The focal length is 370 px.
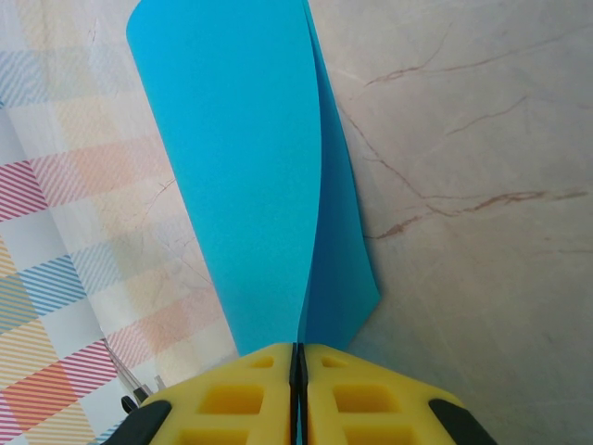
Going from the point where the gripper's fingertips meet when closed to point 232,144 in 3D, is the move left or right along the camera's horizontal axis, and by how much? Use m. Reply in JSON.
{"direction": "left", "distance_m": 0.020}

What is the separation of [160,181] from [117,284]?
232mm

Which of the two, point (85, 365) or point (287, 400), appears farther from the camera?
point (85, 365)

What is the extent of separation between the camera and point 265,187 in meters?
0.107

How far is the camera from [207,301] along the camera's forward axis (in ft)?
0.605

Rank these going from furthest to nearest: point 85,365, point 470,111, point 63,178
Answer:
1. point 85,365
2. point 63,178
3. point 470,111

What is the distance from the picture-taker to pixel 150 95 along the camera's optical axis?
14.3 centimetres

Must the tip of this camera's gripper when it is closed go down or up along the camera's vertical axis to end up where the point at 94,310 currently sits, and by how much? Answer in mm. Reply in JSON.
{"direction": "down", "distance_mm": 112}

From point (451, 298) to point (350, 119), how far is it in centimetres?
4.3

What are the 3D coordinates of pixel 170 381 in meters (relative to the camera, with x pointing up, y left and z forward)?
(-0.146, 0.113, 0.336)

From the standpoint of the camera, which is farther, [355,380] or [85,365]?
[85,365]

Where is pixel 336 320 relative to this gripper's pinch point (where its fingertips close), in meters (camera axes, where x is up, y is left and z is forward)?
(0.009, -0.011, 0.007)

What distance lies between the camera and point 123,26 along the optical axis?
0.475 ft

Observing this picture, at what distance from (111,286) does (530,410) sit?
1.326ft

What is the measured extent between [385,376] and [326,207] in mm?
40

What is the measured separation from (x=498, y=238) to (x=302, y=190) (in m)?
0.048

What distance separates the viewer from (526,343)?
6.6 cm

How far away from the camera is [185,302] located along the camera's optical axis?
0.212 metres

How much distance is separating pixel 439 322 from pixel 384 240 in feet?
0.070

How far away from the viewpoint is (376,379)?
2.72 inches

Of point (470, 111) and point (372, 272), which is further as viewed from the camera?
point (372, 272)

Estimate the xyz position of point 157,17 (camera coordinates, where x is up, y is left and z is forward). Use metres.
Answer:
(0.068, 0.044, 0.118)

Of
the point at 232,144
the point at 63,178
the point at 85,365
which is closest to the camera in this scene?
the point at 232,144

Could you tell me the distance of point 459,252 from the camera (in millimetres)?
70

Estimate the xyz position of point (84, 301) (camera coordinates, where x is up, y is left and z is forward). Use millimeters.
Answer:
(-144, 383, 667)

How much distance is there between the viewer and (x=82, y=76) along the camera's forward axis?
209 mm

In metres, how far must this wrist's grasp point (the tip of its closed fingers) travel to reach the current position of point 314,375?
0.023
